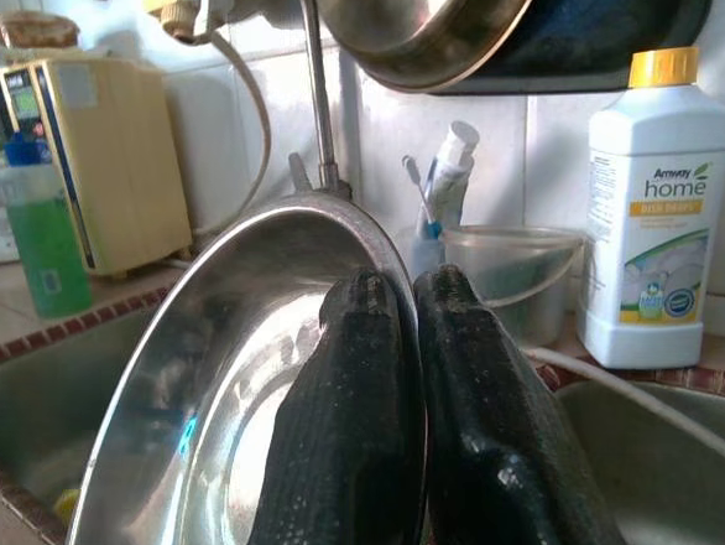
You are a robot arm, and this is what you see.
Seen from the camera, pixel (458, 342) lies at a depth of 0.073 m.
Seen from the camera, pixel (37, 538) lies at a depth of 0.260 m.
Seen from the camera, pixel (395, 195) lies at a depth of 0.560 m.
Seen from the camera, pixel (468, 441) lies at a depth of 0.059 m.
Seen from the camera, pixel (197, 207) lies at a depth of 0.756 m.
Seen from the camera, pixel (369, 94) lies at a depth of 0.541 m.
